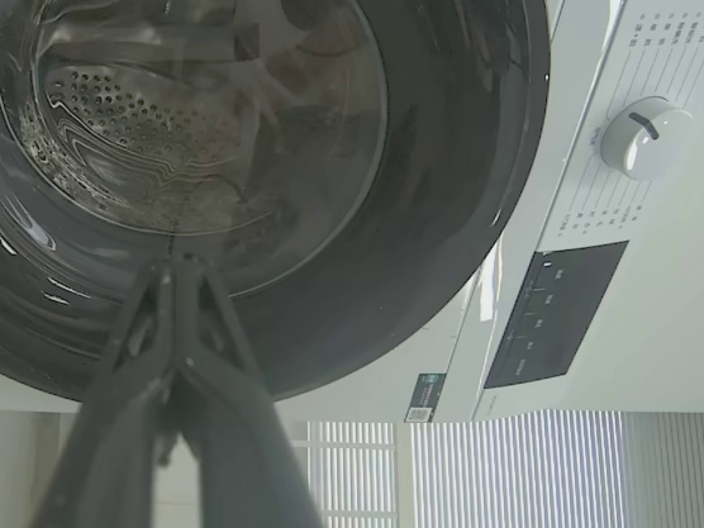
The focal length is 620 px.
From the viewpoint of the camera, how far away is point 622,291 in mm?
624

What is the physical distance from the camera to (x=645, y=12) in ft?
1.49

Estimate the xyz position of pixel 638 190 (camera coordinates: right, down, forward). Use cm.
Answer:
(21.7, -5.8, 55.2)

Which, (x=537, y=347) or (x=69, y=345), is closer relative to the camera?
(x=69, y=345)

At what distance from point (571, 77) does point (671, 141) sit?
9.6 cm

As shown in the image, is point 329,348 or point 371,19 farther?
point 329,348

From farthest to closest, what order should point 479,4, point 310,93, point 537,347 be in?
point 537,347
point 310,93
point 479,4

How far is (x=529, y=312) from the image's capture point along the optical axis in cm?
59.6

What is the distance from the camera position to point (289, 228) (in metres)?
0.51

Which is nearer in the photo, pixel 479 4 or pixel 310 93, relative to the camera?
pixel 479 4

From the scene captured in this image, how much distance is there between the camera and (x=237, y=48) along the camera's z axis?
0.44m

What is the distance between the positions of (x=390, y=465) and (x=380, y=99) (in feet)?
4.41

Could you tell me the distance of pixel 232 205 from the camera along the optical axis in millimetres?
516

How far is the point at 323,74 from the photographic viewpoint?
0.45 metres

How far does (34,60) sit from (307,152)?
220mm

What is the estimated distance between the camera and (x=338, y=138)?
46.7 cm

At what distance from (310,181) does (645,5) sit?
24.5 cm

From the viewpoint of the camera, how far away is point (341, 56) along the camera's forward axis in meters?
0.44

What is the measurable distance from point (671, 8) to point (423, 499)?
4.554 feet

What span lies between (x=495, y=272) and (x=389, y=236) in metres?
0.12

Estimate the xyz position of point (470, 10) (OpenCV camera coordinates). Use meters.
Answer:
(0.067, -0.149, 0.388)

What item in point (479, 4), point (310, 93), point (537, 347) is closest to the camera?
point (479, 4)

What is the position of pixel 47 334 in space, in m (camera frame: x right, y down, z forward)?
(-0.250, 0.061, 0.478)
